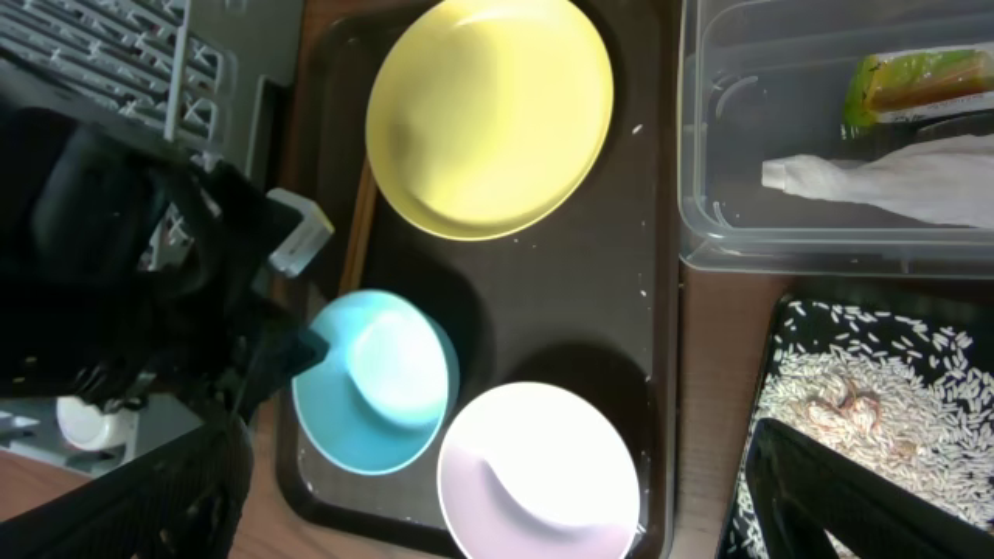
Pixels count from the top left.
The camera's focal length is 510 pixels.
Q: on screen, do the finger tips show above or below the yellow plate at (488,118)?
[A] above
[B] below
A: B
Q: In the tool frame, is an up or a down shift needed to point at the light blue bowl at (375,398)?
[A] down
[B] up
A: A
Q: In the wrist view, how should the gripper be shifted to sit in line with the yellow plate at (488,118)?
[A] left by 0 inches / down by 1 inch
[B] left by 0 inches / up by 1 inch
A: B
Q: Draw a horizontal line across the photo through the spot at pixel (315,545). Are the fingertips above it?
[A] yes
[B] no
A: A
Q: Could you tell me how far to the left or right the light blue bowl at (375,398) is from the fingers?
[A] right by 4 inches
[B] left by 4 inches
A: B
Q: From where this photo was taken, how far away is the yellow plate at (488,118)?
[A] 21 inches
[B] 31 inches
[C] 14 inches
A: C
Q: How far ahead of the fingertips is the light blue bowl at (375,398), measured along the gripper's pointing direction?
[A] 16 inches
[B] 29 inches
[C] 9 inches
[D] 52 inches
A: C
